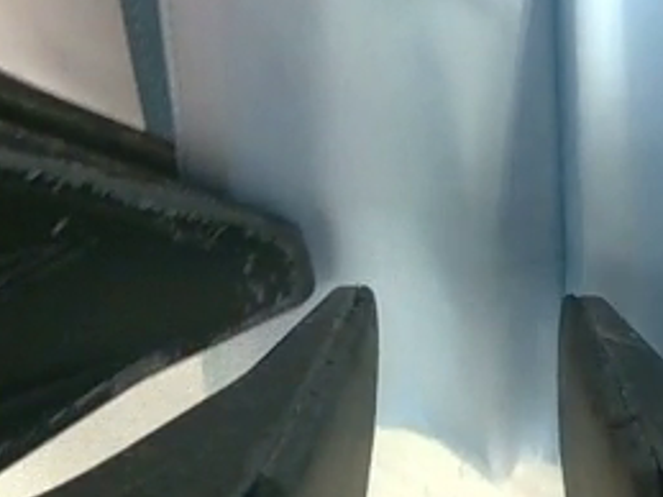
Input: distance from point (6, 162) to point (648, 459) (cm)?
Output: 8.8 centimeters
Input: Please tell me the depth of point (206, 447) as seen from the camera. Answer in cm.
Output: 9.2 centimeters
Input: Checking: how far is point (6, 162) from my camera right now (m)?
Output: 0.140 meters
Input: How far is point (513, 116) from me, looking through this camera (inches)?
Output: 5.8 inches
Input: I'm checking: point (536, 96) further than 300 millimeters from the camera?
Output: no
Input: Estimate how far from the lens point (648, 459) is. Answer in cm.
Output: 8.5 centimeters
